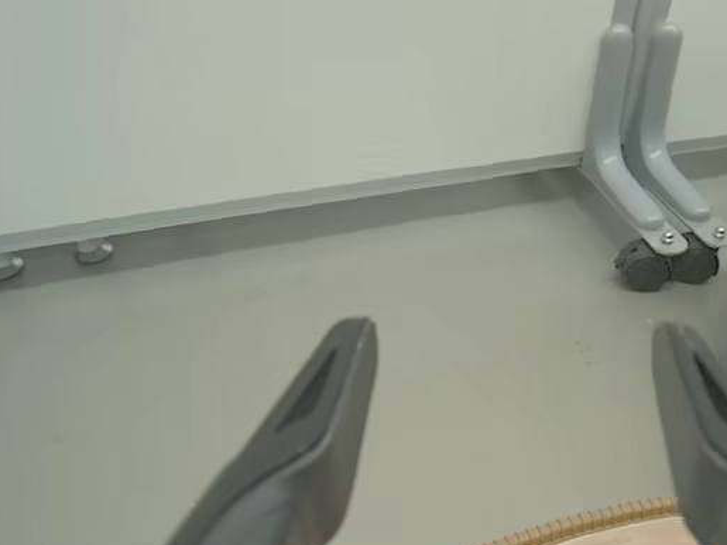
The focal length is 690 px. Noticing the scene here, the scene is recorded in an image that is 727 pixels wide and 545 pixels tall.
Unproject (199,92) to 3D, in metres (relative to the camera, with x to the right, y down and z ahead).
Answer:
(-0.150, -0.168, 0.693)

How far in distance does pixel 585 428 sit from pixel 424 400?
0.498ft

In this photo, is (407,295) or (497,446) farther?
(407,295)

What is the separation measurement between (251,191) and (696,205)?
0.501 meters

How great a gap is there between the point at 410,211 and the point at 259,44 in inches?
11.21

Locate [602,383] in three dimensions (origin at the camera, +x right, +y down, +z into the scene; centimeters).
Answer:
(23.2, 10.8, 64.3)

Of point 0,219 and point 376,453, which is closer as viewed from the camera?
point 376,453

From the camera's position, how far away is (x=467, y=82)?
750mm

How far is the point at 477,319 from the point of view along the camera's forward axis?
722 mm

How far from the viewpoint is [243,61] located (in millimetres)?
683

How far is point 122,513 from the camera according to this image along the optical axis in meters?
0.573

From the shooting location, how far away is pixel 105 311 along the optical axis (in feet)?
2.487

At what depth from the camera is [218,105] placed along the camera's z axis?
703mm

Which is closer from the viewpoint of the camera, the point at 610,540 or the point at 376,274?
the point at 610,540

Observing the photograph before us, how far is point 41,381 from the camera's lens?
688 mm

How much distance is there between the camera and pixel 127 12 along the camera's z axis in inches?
25.03

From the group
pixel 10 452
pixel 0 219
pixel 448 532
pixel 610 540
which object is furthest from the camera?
pixel 0 219

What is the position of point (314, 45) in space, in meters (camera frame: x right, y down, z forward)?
(-0.044, -0.216, 0.689)

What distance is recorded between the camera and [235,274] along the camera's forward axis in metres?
0.797

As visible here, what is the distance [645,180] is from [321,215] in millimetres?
403

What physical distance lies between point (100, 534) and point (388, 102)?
18.91 inches

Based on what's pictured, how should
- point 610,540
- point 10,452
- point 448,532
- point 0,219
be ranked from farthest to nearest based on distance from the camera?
point 0,219 > point 10,452 > point 448,532 > point 610,540

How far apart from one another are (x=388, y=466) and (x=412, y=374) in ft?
0.348
